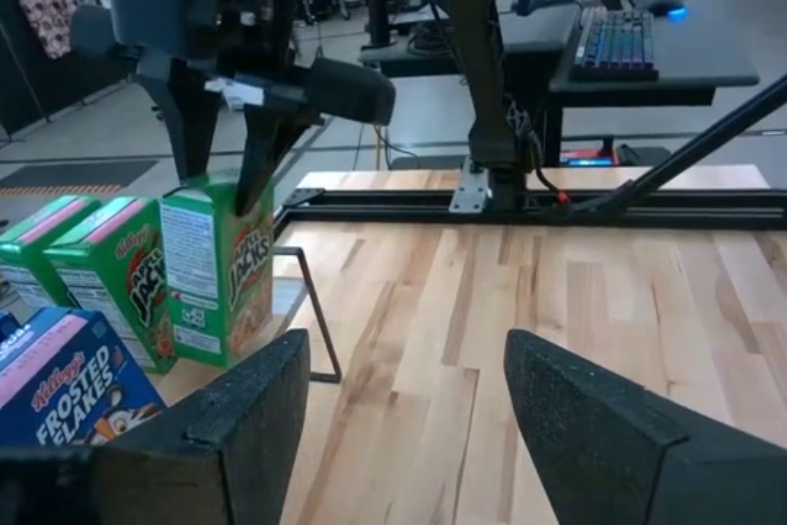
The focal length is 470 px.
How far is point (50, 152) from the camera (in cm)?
416.3
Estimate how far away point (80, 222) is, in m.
0.344
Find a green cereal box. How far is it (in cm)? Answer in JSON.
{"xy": [16, 250], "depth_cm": 32.0}
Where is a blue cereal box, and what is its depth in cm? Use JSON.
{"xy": [59, 391], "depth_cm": 22.3}
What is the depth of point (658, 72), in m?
0.894
